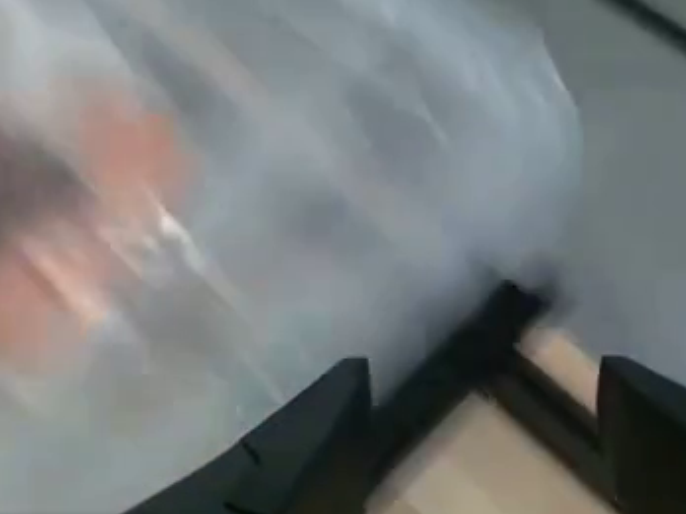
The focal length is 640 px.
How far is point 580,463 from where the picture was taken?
24.4cm

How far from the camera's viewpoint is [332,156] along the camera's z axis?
324 mm

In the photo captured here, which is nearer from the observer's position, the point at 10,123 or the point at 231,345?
the point at 231,345

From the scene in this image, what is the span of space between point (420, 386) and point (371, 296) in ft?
0.150

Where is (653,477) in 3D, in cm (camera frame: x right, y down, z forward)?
(4.1, 3.0, 8.0)

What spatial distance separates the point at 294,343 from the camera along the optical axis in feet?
0.908

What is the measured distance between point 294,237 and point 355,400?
21.4 centimetres

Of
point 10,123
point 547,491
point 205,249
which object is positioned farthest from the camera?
point 10,123

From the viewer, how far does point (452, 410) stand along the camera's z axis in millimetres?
259

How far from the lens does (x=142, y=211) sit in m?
0.313

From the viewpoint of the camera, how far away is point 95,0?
1.252 feet

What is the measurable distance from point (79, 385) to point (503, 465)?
17.5 cm

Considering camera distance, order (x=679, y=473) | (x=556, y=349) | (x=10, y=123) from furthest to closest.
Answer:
(x=10, y=123) > (x=556, y=349) > (x=679, y=473)

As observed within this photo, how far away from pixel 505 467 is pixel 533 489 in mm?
13

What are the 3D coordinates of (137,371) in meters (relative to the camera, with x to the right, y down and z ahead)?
(-0.084, 0.047, 0.276)

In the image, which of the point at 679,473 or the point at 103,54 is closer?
the point at 679,473

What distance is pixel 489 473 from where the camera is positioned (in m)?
0.245

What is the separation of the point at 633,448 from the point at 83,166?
0.984ft

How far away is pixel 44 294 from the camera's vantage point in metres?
0.295

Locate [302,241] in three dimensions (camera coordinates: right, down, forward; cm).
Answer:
(-1.7, -0.7, 30.0)

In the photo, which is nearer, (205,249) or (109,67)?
(205,249)

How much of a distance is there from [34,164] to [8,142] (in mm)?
20

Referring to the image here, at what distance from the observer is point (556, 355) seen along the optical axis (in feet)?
0.875
